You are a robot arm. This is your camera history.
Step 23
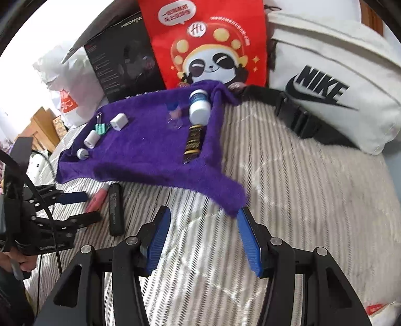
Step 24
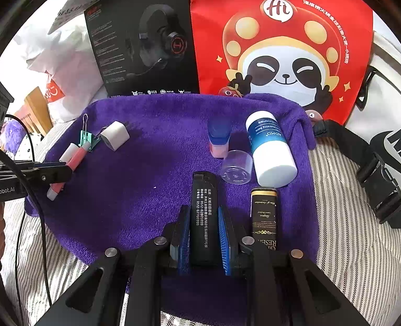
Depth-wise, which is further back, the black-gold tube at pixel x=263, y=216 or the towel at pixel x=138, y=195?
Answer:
The towel
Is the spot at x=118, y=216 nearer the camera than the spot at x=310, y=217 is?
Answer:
Nope
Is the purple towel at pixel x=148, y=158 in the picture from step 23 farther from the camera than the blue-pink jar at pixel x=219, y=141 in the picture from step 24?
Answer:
Yep
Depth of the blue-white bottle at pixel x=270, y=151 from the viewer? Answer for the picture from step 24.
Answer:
~12.1 centimetres
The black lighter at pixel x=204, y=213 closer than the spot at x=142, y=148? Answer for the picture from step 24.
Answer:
Yep
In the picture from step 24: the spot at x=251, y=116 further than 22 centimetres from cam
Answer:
Nope
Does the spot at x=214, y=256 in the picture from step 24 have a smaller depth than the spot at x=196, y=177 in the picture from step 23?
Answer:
Yep
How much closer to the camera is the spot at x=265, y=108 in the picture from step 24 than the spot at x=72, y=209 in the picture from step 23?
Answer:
4.9 centimetres
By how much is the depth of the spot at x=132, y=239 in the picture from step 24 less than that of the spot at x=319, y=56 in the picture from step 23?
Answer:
3.9 centimetres
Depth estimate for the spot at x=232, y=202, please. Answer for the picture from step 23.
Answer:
~15.7 centimetres
